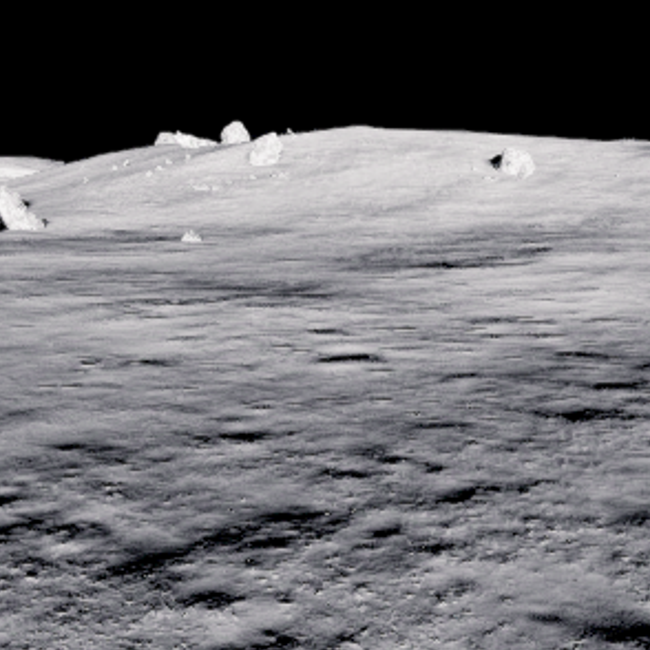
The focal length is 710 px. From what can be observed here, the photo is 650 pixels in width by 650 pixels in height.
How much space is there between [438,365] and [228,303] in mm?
10162

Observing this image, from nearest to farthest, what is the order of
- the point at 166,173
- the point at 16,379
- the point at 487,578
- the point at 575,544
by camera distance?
the point at 487,578 → the point at 575,544 → the point at 16,379 → the point at 166,173

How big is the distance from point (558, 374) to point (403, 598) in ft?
30.2

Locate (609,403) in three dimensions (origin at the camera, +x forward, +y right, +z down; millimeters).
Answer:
(12739, 5257, 1478)

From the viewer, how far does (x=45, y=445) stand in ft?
37.7

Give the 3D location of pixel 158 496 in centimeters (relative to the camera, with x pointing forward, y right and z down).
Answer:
(939, -221, 231)

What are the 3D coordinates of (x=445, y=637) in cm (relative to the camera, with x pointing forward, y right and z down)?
(611, 109, 283)

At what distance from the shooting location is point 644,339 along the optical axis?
17.9 meters

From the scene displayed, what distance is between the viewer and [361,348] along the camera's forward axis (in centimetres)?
1764

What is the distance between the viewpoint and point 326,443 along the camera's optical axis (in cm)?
1117

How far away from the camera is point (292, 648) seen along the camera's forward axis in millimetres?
6063

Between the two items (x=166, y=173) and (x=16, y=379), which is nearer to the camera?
(x=16, y=379)

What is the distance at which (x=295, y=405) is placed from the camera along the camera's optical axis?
13.2m

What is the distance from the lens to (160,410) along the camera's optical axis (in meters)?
13.2

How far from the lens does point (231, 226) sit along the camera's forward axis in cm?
5115

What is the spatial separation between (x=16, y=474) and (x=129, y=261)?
87.8 feet

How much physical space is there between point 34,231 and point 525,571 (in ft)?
167

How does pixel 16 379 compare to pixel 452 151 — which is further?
pixel 452 151

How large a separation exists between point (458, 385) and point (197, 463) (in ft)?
19.6

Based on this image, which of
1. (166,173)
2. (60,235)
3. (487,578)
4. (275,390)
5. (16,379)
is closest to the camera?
(487,578)

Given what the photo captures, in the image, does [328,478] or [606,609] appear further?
[328,478]

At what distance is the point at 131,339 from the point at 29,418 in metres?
6.53

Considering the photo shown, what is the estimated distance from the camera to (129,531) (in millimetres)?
8411
